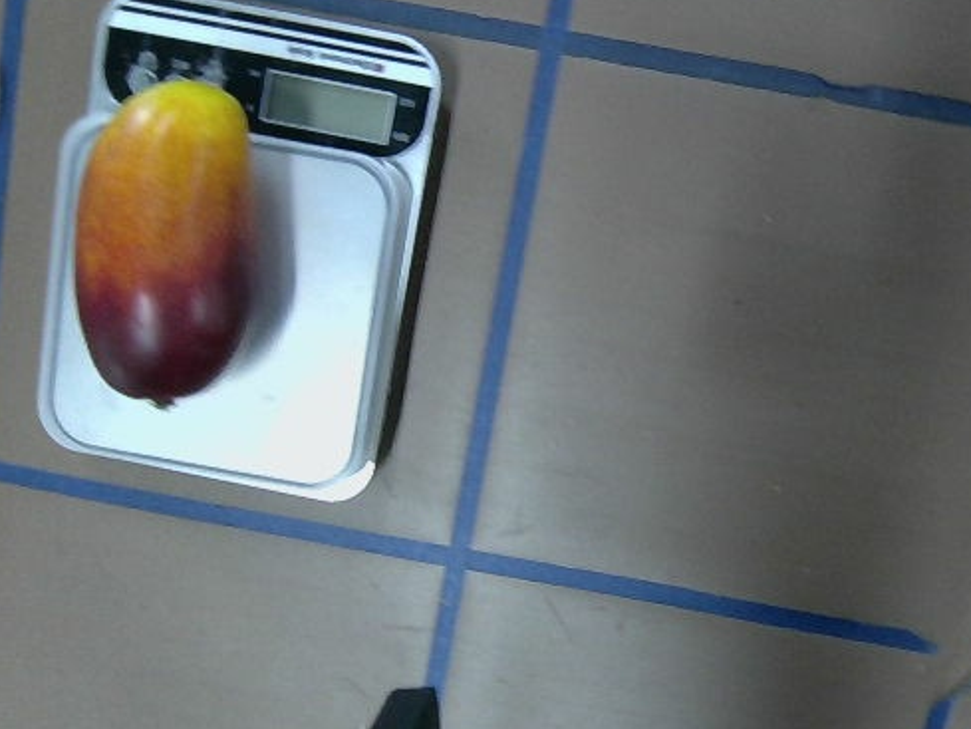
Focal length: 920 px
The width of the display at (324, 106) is 0.022 m.
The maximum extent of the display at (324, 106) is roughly 0.056 m.
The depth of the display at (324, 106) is 0.384 m.
